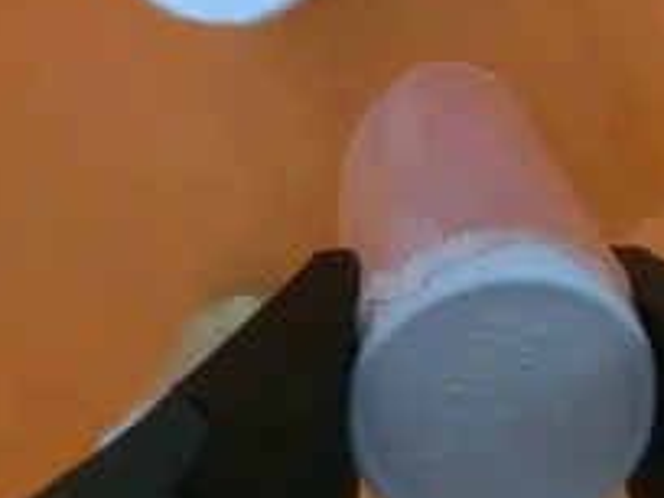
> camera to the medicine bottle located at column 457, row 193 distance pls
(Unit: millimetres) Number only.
103
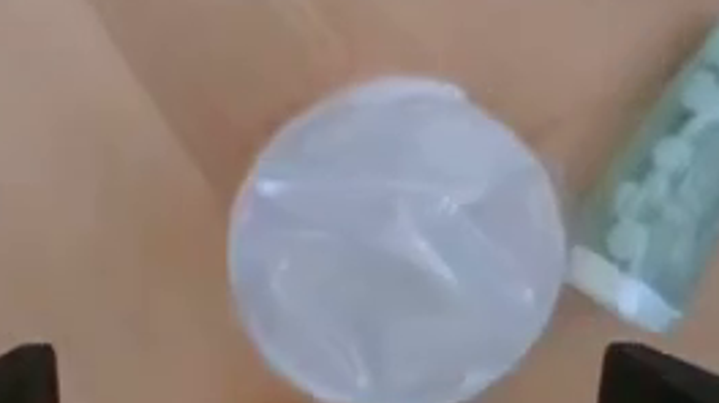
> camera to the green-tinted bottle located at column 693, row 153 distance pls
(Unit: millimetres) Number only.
176
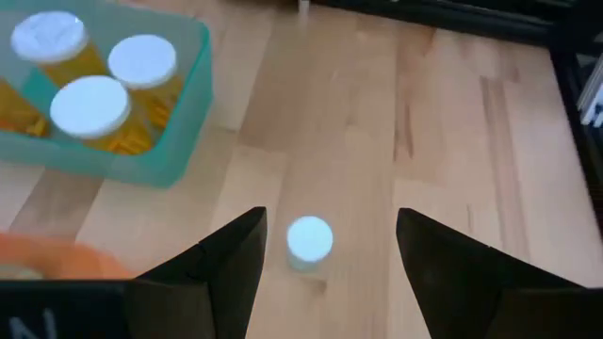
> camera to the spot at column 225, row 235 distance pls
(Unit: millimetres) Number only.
82
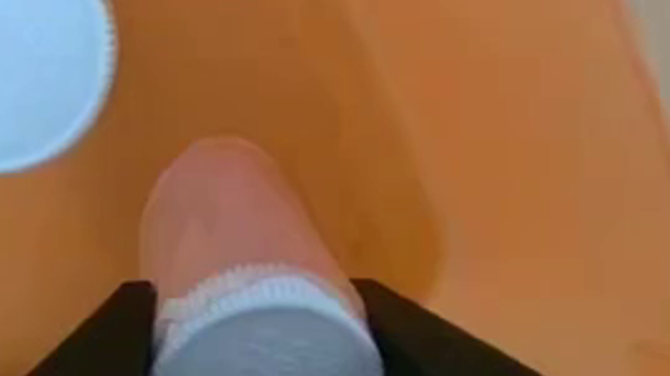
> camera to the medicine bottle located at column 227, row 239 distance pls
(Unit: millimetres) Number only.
102
